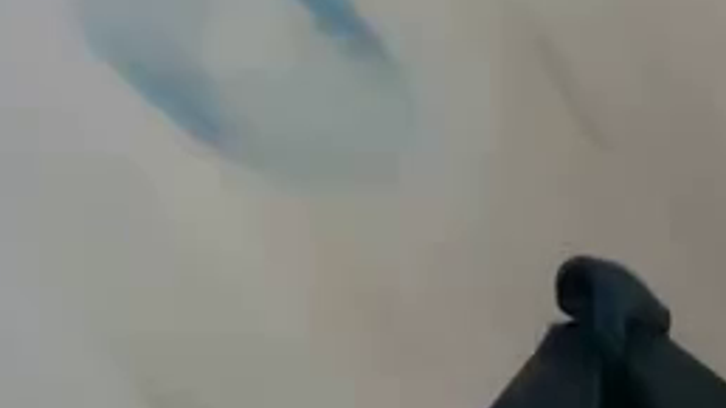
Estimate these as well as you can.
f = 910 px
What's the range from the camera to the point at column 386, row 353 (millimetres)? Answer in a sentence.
Looking through the camera, the point at column 386, row 353 is about 151 mm away.
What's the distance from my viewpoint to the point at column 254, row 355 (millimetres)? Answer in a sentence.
The point at column 254, row 355 lies at roughly 157 mm from the camera.
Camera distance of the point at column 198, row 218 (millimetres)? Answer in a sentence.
The point at column 198, row 218 has a depth from the camera of 156 mm.
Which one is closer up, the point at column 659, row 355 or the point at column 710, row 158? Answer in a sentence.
Weighing the point at column 659, row 355 against the point at column 710, row 158 for camera distance, the nearer is the point at column 659, row 355.
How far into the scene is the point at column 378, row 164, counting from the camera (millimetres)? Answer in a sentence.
Seen from the camera, the point at column 378, row 164 lies at a depth of 148 mm.
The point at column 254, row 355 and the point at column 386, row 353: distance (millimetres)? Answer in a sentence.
Taking depth into account, the point at column 254, row 355 and the point at column 386, row 353 are 23 mm apart.
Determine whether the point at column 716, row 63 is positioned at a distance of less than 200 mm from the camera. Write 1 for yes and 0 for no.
1
